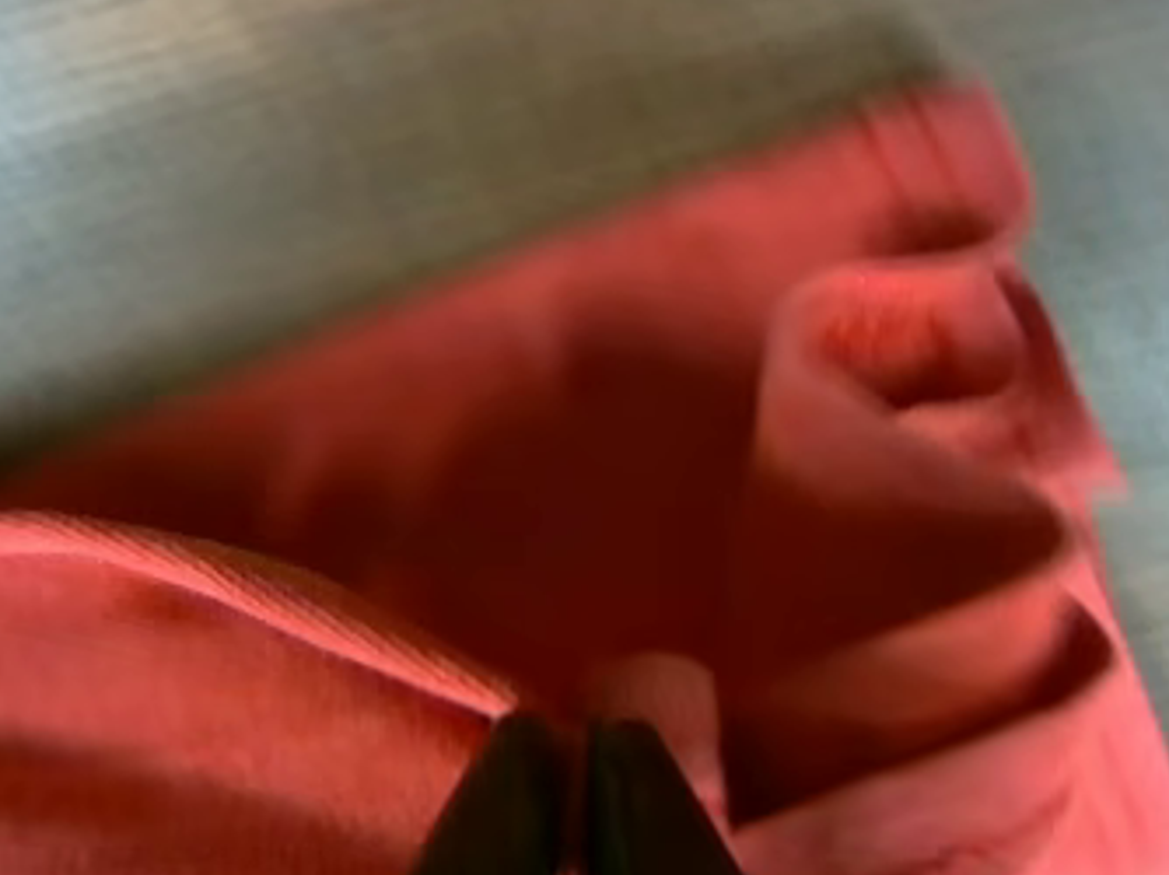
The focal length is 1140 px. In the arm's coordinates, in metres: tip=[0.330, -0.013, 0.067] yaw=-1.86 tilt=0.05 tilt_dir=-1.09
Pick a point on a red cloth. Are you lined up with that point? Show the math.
Red cloth: at (22, 740)
Spot straight below the gripper: (575, 352)
Error right in the image ≈ -0.097 m
Error up in the image ≈ -0.071 m
Image right, in the arm's axes = (cos(yaw), sin(yaw)) = (cos(-1.86), sin(-1.86)) = (-0.285, -0.958)
Image up, in the arm's axes = (-sin(yaw), cos(yaw)) = (0.958, -0.285)
Move = error right × image right + error up × image up = -0.097 × (-0.285, -0.958) + (-0.071) × (0.958, -0.285) = (-0.040, 0.113) m
Target = tip + move = (0.330, -0.013) + (-0.040, 0.113) = (0.290, 0.100) m
Length of the move = √((-0.040)² + 0.113²) = 0.120 m
Lined up (within 0.02 m)? 0.120 ≥ 0.02, so no
